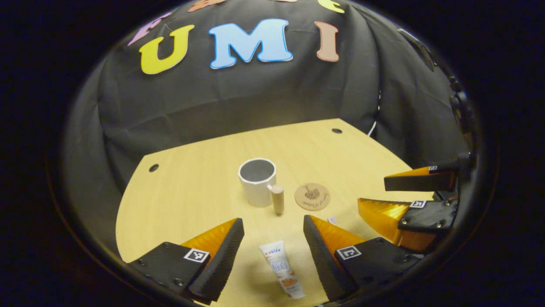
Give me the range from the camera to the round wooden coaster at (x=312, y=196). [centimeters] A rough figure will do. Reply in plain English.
Estimated at 32cm.
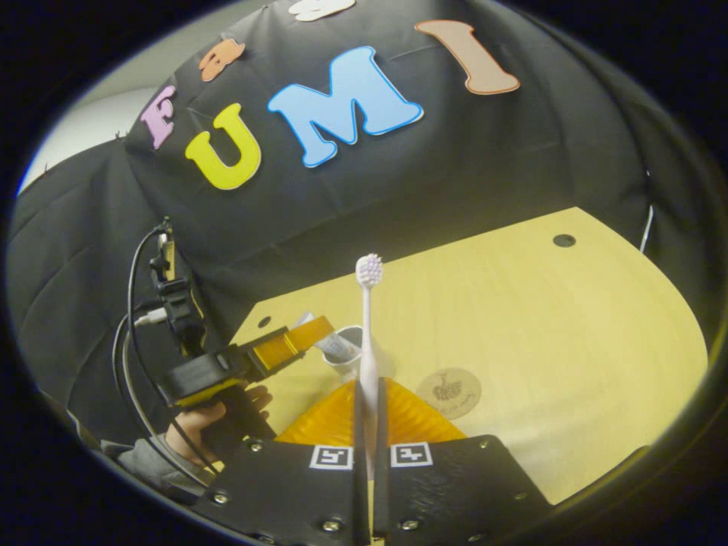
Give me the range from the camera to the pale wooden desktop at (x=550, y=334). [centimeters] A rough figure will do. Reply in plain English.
Estimated at 24cm.
